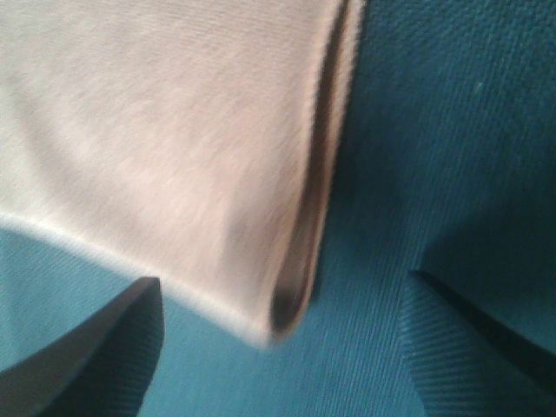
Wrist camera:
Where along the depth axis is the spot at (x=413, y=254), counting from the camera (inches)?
5.0 inches
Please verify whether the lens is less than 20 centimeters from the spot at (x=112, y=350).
yep
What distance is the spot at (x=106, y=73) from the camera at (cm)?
15.3 centimeters
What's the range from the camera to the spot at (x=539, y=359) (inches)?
3.0 inches
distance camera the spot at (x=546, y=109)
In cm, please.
10.1 centimeters
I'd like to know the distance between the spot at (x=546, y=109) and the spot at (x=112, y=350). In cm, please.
10.8 centimeters
